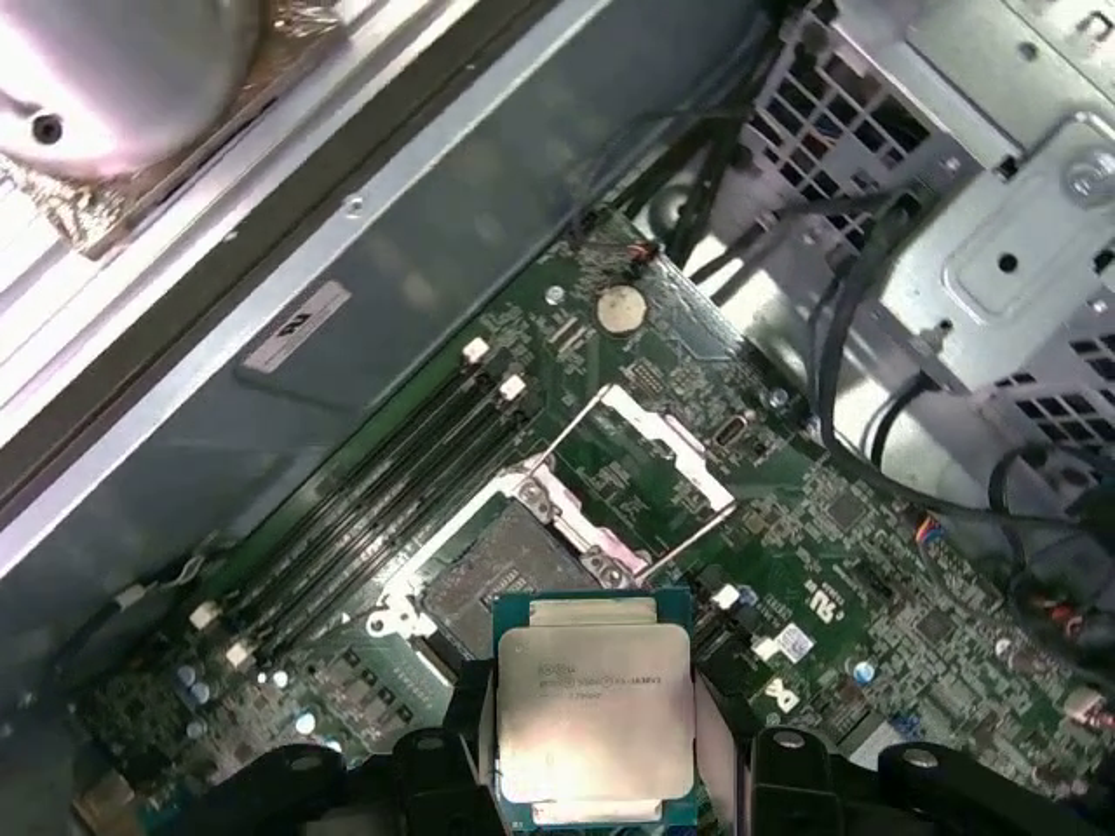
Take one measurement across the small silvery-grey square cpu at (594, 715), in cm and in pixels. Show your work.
Actual size ≈ 3.7 cm
Opposite edges: (593, 626), (596, 799)
Apparent size = √((596 − 593)² + (799 − 626)²) = 173 px
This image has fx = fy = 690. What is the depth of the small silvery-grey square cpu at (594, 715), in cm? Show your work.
Distance from the camera = focal length × actual size / apparent size = 690 × 3.7 / 173 = 14.8 cm
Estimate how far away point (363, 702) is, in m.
0.273
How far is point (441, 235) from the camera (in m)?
0.197
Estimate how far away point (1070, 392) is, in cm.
25.5
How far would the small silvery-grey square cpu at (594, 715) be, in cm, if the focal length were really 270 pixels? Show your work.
Distance from the camera = focal length × actual size / apparent size = 270 × 3.7 / 173 = 5.8 cm
